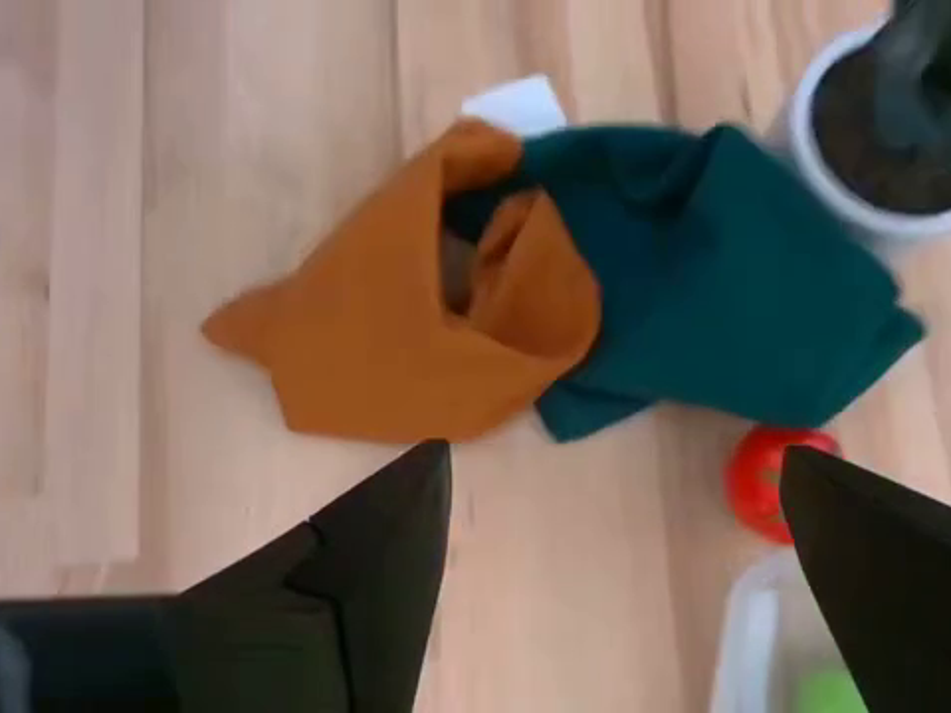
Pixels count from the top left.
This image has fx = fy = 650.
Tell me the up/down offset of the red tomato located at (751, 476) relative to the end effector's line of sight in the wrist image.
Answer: Down: 8.7 cm.
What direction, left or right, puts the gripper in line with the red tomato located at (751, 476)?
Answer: Right.
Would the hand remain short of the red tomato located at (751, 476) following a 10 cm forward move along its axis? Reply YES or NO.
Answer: YES.
